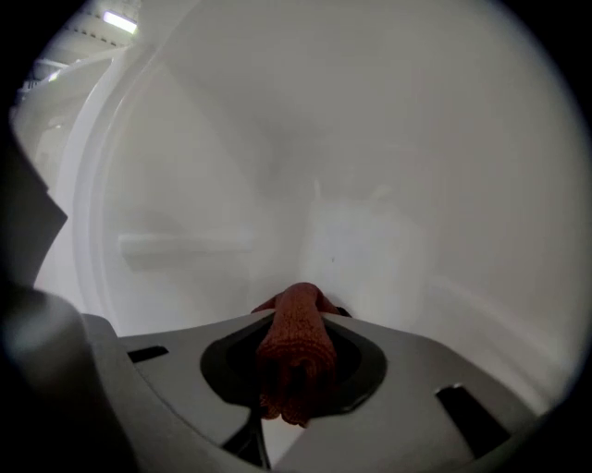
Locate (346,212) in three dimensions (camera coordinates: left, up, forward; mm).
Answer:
(-50, 24, 136)

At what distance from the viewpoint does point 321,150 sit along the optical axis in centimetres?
14.0

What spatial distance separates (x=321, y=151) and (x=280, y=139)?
0.05m

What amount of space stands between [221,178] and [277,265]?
0.377ft

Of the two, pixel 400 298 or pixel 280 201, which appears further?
pixel 280 201

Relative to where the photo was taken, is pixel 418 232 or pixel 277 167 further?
pixel 277 167

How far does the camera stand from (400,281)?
115 millimetres

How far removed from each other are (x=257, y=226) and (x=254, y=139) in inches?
4.05

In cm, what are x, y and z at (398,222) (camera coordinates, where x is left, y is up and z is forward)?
(-9.7, 1.4, 11.6)

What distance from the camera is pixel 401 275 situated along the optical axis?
0.375ft

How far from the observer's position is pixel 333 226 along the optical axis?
14.1 centimetres

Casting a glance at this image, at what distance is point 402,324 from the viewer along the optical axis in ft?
0.36

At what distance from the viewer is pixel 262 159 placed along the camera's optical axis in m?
0.15

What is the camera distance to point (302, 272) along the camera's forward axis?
0.503ft

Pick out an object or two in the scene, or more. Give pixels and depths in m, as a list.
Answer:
- cabinet (388, 223): 0.120 m
- cloth (297, 355): 0.049 m

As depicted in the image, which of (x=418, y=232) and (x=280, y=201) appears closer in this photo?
(x=418, y=232)

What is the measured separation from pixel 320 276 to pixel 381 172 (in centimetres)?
12.6

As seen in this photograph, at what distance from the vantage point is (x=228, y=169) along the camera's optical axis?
0.423ft
